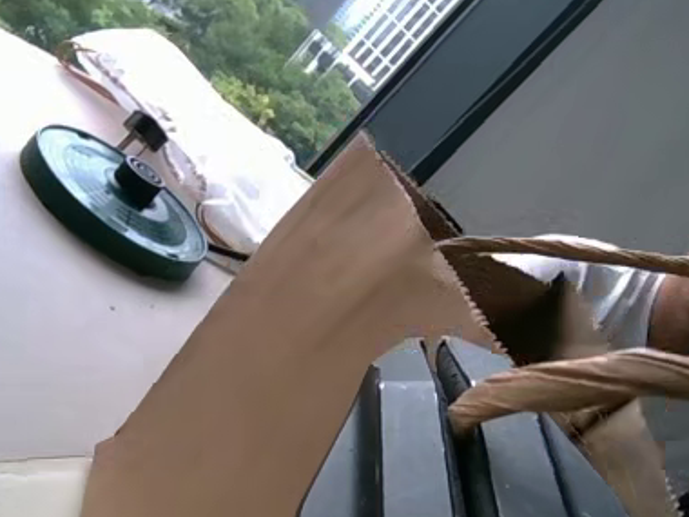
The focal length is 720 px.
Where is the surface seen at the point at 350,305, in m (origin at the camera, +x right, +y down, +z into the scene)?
(0.002, 0.011, 0.161)

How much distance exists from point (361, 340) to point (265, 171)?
0.477 m

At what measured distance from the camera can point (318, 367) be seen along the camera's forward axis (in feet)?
0.523

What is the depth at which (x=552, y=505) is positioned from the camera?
6.3 centimetres

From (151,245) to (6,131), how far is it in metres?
0.116

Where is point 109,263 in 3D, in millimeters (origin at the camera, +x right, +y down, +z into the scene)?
(-135, 4, 420)

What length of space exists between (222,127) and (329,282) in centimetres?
47.7

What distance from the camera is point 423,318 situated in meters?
0.139

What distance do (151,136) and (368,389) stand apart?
20.22 inches

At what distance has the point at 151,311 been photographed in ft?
1.346

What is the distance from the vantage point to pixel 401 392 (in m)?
0.073

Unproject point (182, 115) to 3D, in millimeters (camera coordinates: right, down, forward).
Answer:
(-130, -114, 594)

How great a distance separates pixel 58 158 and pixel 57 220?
0.131 feet

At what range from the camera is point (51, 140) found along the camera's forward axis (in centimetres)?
44.5

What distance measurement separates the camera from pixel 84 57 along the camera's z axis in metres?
0.602

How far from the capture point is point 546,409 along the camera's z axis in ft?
0.234

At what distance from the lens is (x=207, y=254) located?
0.532m
